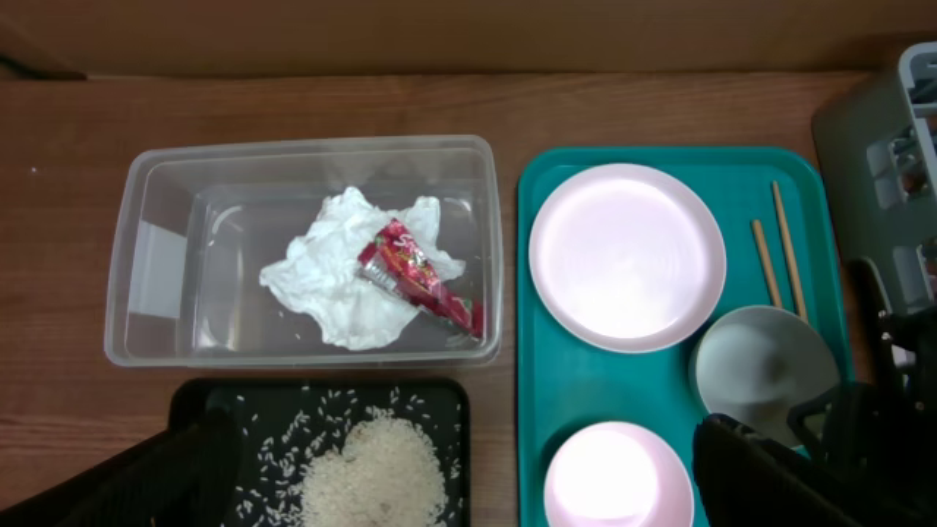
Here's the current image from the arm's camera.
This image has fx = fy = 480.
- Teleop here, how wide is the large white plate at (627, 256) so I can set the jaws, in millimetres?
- 188 mm
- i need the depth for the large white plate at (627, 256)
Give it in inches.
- Looks like 18.6 in.
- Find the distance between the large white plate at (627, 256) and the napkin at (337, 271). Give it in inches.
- Roughly 11.2 in in a straight line.
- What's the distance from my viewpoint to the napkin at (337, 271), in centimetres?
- I'd say 45.7 cm.
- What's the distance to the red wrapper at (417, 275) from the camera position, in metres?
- 0.427 m.
